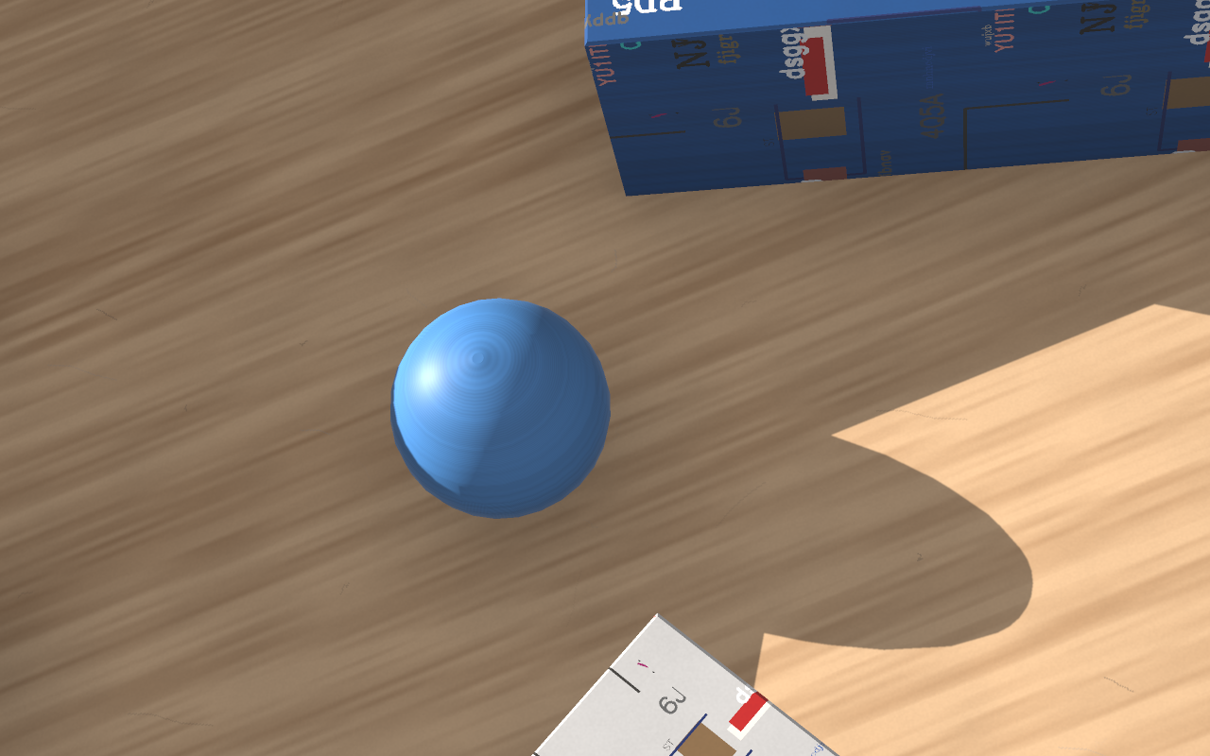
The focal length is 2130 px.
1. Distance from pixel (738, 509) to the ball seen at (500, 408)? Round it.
Approximately 0.08 meters.
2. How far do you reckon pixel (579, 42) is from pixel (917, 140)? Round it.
Approximately 0.11 meters.
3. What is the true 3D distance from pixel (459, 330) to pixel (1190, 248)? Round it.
Approximately 0.20 meters.
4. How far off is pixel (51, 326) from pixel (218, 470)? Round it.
Approximately 0.07 meters.
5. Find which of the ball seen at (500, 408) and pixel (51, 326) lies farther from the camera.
Pixel (51, 326).
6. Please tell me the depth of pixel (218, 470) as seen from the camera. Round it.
Approximately 0.59 meters.
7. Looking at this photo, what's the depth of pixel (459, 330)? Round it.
Approximately 0.53 meters.
